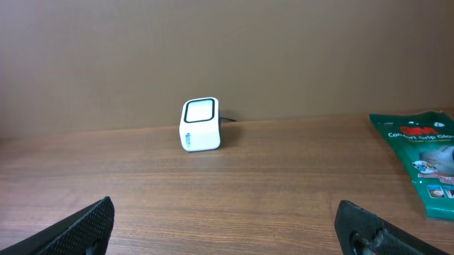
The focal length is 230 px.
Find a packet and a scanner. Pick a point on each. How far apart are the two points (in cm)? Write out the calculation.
Packet: pixel (424, 154), depth: about 37.5 cm
Scanner: pixel (200, 124), depth: about 50.8 cm
Offset across the image: about 38.6 cm
Depth offset = 50.8 - 37.5 = 13.3 cm
Total distance = sqrt(offset across the image^2 + depth offset^2) = sqrt(38.6^2 + 13.3^2) = 40.8 cm
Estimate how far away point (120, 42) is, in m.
0.601
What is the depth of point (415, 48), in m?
0.487
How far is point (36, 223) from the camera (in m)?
0.386
